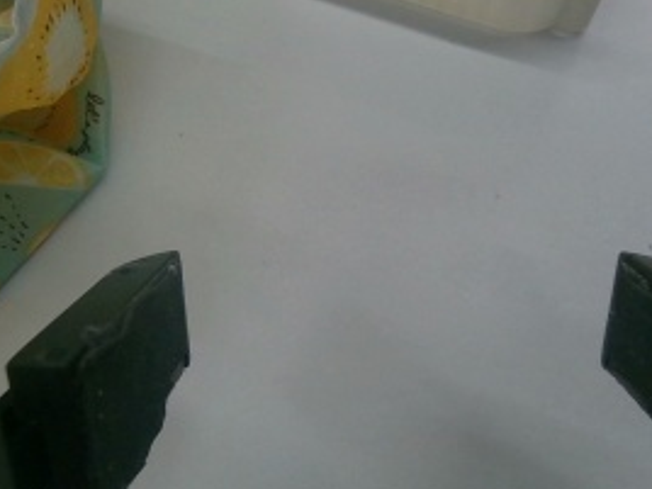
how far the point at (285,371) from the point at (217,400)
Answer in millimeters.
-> 18 mm
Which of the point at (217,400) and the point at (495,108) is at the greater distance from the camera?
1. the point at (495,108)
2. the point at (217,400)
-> 1
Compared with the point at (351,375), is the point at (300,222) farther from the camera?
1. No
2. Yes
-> 2
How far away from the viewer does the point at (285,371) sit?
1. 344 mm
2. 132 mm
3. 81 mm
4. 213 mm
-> 2
